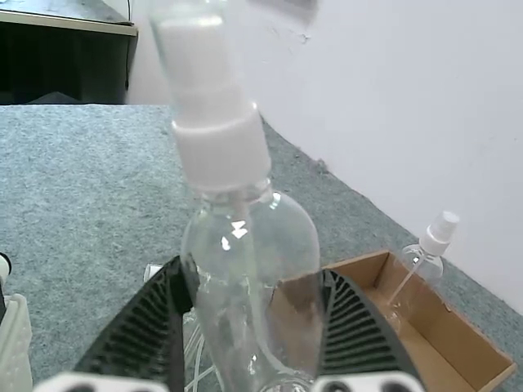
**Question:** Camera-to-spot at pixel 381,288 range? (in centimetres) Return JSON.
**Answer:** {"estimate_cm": 41.8}

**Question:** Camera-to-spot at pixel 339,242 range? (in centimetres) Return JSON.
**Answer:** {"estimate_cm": 49.0}

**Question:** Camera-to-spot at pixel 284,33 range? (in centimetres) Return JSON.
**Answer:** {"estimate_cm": 68.1}

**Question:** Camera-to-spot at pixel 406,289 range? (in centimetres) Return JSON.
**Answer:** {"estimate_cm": 39.1}

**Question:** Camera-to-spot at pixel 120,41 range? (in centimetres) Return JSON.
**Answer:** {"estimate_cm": 118.6}

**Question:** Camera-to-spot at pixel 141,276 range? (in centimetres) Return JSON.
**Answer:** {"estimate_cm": 35.9}

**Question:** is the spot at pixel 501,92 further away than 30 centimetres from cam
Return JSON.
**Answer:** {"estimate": true}

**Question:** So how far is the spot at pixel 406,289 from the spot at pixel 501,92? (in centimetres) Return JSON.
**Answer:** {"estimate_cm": 26.2}

